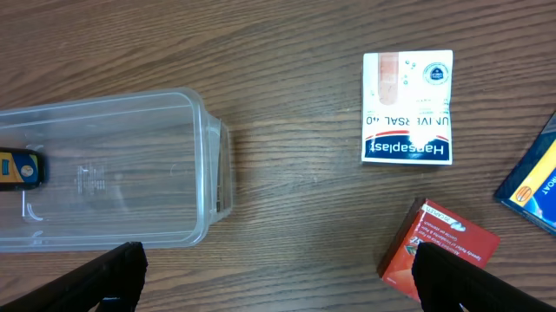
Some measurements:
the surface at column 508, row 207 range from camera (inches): 10.6
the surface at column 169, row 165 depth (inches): 13.5
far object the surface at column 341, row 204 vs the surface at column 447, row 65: surface at column 341, row 204
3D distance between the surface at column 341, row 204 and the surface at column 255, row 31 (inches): 8.8
